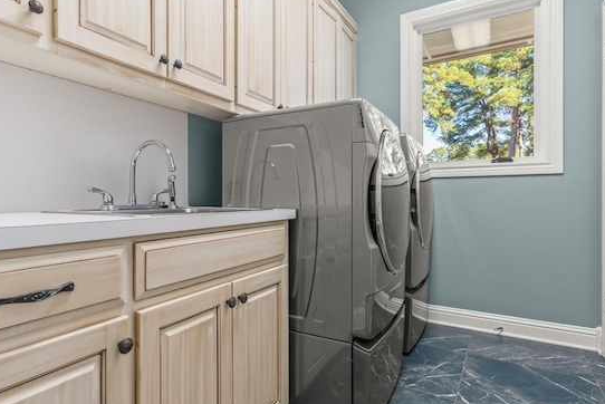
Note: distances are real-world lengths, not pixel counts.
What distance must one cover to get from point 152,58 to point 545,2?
260 cm

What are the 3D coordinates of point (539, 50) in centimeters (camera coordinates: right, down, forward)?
(162, -104, 248)

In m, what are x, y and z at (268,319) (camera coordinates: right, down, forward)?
(-0.13, 0.45, 1.38)

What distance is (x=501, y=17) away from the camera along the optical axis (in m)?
2.66

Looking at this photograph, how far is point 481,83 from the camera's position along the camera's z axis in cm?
275

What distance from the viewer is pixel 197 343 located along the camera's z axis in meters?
1.04

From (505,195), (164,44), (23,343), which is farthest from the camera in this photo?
(505,195)

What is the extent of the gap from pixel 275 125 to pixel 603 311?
2.30 metres

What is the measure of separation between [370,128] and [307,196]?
0.38 meters

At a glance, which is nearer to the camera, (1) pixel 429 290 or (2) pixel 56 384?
(2) pixel 56 384

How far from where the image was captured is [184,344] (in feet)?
3.29

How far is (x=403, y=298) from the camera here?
1941 mm

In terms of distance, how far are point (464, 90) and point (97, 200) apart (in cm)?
265

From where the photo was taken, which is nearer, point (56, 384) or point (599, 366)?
point (56, 384)

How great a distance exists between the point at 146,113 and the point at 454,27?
245cm

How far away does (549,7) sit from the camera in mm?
2404

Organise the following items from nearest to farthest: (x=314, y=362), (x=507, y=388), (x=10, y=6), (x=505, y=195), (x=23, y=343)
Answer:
(x=23, y=343), (x=10, y=6), (x=314, y=362), (x=507, y=388), (x=505, y=195)

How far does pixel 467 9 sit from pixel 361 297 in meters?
2.38

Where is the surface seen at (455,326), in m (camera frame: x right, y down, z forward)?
(1.12, 0.91, 2.70)

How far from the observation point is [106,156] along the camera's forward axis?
4.71 ft

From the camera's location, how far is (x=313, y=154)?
4.95 feet

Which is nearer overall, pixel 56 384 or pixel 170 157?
pixel 56 384

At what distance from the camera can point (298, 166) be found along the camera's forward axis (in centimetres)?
154
